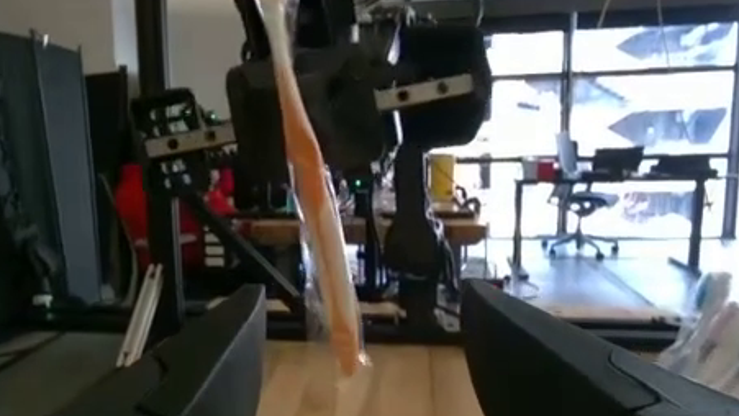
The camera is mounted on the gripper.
what is the distance from camera to point (605, 180) minus the distance to point (395, 64)
Report lengths in inches.
approximately 140.6 in
What distance is the held toothbrush near (312, 176) from the camera at? Report lengths in inches.
approximately 7.4 in
depth of point (223, 406)
Report lengths in inches.
approximately 2.8 in
Work out how far point (685, 256) is from the camera's viewpoint. Report lengths in inches.
approximately 152.2 in
